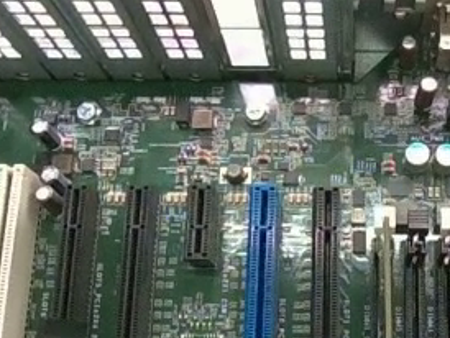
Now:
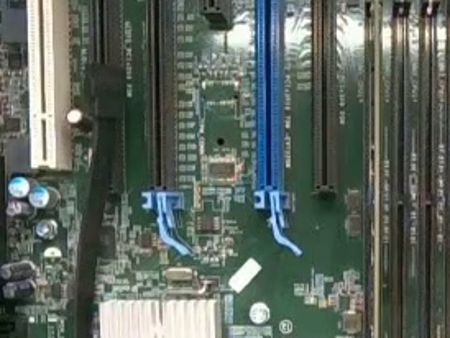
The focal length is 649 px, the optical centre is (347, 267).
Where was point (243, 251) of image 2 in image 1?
out of view
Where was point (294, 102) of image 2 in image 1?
out of view
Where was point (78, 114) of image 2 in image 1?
out of view
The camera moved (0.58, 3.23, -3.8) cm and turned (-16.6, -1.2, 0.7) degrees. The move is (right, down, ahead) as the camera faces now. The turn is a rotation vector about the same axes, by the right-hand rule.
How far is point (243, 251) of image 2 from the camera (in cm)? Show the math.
Same point in image 1: out of view, so can't triangulate
Estimated depth ≈ 25.0 cm
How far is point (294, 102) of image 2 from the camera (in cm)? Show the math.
Same point in image 1: out of view, so can't triangulate
Estimated depth ≈ 24.6 cm
